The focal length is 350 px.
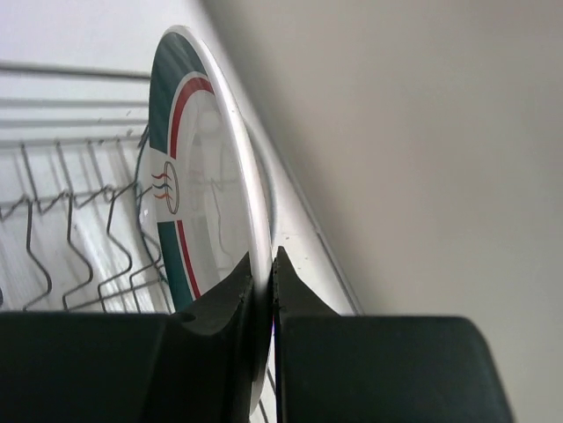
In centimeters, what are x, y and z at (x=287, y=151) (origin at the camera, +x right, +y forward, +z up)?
(0.9, 58.8, 11.2)

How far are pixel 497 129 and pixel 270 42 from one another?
1.155ft

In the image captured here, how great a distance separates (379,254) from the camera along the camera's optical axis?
0.53 meters

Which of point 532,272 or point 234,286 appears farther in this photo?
point 532,272

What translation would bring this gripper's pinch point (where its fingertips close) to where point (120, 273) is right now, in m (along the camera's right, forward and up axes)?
(-0.171, 0.225, -0.046)

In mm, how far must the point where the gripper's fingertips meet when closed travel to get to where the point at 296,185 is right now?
443

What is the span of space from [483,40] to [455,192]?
168mm

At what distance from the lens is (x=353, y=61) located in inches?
17.96

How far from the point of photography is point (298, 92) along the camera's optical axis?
0.53 m

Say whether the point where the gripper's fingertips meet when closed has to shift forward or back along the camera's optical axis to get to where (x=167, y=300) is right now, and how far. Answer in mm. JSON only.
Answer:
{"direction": "forward", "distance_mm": 247}

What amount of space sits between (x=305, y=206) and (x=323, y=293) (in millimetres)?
146

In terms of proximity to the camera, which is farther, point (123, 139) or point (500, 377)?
point (500, 377)

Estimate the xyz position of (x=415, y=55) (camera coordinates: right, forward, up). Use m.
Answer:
(0.157, 0.402, 0.189)

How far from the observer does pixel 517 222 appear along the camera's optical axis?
1.263 ft

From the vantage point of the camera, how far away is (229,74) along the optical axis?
0.57 meters

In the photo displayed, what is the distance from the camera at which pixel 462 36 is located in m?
0.36

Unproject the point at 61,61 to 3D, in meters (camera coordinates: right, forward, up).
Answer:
(-0.266, 0.411, 0.187)

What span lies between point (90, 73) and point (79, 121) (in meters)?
0.07

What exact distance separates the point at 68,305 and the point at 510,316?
1.657ft

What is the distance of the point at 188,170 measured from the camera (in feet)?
0.72

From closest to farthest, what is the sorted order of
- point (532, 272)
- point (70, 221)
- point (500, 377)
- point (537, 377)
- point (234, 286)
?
point (234, 286)
point (70, 221)
point (532, 272)
point (537, 377)
point (500, 377)

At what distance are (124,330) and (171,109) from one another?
0.20 metres

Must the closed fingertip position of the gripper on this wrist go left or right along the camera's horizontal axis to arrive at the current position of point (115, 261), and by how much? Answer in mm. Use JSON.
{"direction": "left", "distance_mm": 176}

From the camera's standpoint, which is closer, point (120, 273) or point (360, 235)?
point (120, 273)

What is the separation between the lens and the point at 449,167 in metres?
0.42

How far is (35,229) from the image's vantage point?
1.121 ft

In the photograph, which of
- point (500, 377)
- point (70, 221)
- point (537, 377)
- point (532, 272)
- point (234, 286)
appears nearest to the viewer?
point (234, 286)
